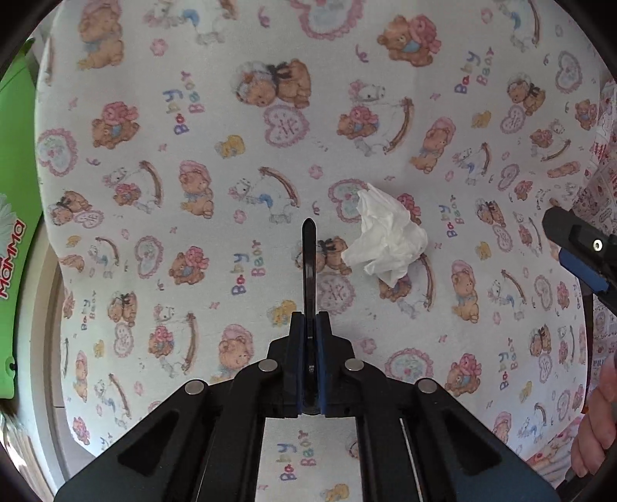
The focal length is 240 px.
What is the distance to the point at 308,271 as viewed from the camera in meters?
0.13

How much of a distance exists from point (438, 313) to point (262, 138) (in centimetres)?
15.7

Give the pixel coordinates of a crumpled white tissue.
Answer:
(388, 239)

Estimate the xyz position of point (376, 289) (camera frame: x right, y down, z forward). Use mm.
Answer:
(45, 21, 149)

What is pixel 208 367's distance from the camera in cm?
13.1

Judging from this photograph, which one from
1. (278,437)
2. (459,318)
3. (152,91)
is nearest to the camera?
(152,91)

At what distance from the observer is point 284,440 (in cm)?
11.2

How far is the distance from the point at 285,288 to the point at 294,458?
0.11 meters

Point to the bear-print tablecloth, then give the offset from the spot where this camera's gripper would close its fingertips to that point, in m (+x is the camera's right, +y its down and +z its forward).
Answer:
[174, 128], offset (-0.077, -0.110, -0.024)

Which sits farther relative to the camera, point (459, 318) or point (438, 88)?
point (459, 318)

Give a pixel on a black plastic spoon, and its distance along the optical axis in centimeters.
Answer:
(309,267), 13.1 centimeters

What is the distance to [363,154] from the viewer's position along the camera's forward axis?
0.14 meters

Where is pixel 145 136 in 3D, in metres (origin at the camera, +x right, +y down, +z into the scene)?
(-0.097, -0.073, 0.104)

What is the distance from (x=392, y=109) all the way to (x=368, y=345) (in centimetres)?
13.9

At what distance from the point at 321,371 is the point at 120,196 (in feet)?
0.57

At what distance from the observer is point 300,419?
0.12 m

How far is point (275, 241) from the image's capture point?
16.5 centimetres

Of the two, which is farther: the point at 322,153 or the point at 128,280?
the point at 128,280

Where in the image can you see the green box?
(12, 185)

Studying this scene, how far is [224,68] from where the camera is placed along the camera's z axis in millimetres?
82

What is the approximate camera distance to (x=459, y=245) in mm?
160
